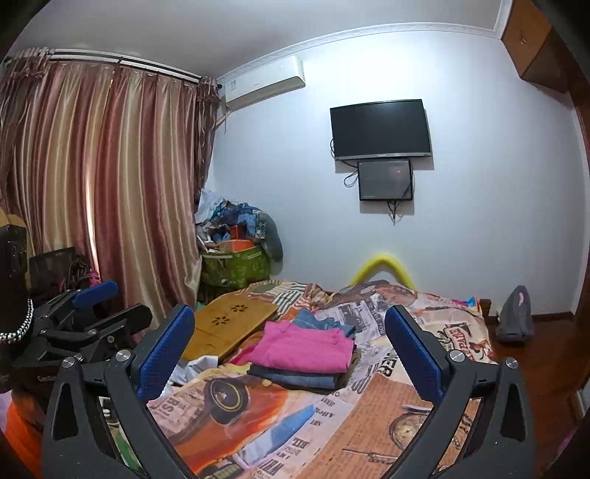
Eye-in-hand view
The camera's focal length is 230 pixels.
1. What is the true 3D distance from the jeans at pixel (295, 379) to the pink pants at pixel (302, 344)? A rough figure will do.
~10 cm
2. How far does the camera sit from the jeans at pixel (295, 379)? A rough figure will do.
~47 cm
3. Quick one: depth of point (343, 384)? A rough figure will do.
~46 cm
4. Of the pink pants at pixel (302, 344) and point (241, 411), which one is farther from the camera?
The pink pants at pixel (302, 344)
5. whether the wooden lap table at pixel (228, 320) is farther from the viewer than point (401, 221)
Nope
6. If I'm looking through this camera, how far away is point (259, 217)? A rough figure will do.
~182 cm
